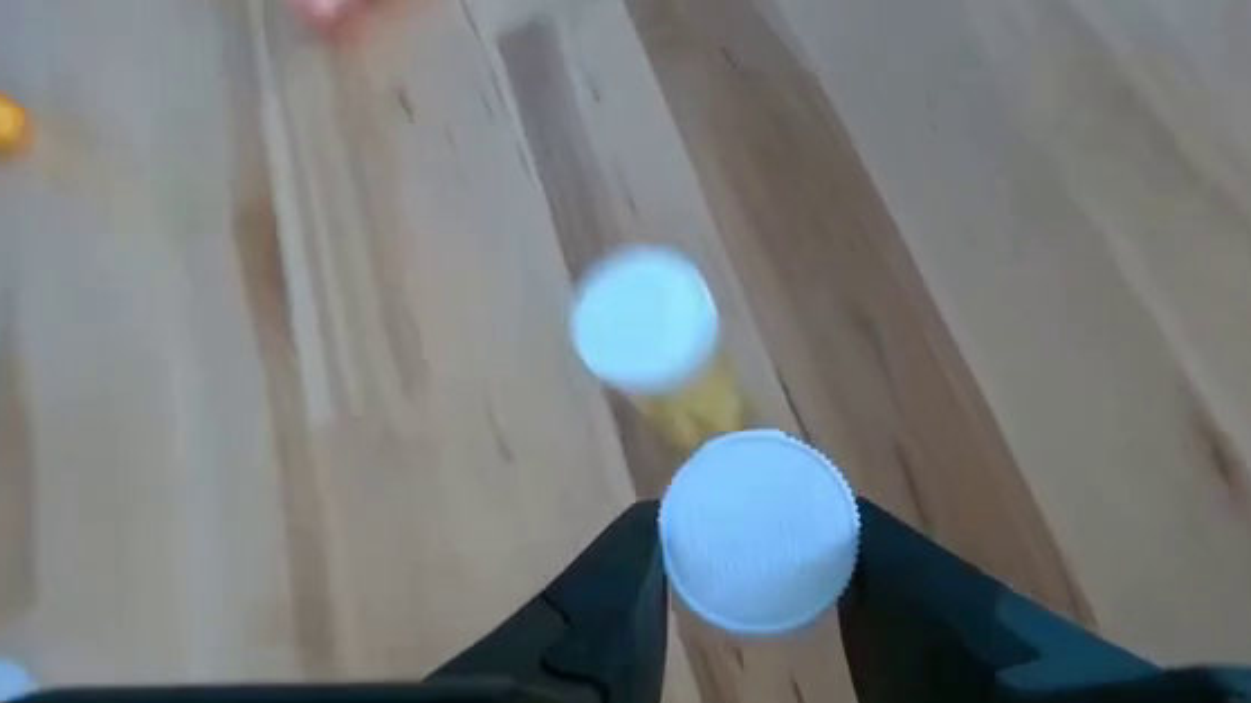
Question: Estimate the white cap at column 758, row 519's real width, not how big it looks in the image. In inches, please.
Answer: To fit around the white cap at column 758, row 519, the fingers should spread 1.0 in.

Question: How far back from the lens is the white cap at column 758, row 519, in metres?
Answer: In this image, the depth of the white cap at column 758, row 519 is roughly 0.094 m.

